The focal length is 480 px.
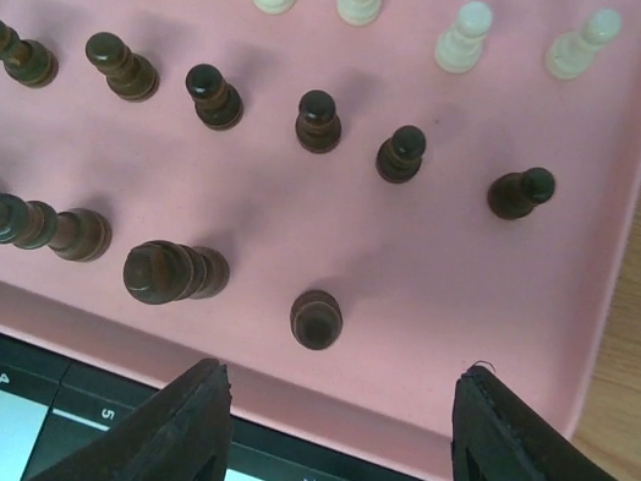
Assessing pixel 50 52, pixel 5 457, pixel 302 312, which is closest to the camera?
pixel 302 312

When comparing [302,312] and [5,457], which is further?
[5,457]

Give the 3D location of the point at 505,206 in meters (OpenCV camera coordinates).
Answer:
(0.061, -0.011, 0.155)

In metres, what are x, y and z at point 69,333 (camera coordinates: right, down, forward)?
(-0.079, 0.029, 0.155)

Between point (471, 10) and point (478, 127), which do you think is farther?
point (478, 127)

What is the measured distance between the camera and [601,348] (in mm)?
162

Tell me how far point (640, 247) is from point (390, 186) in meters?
0.09

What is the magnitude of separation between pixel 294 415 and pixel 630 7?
188 mm

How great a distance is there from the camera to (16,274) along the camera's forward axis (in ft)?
0.54

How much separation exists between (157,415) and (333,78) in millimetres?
132

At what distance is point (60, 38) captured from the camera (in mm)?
171

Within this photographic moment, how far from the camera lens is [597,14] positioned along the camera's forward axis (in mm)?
141

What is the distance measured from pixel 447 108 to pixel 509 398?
11.7 centimetres

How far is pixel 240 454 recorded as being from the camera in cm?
14.5

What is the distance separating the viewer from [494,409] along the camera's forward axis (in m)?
0.07

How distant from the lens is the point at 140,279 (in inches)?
4.33

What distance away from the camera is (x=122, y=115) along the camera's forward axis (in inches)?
6.61

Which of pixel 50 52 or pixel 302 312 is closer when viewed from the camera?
pixel 302 312

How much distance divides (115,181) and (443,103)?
118 millimetres

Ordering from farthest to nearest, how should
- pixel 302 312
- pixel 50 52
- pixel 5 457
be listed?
1. pixel 50 52
2. pixel 5 457
3. pixel 302 312

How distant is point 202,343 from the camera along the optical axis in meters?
0.16

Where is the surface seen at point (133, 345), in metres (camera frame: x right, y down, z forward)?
(-0.060, 0.034, 0.158)

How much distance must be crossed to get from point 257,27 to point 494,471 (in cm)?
15.6
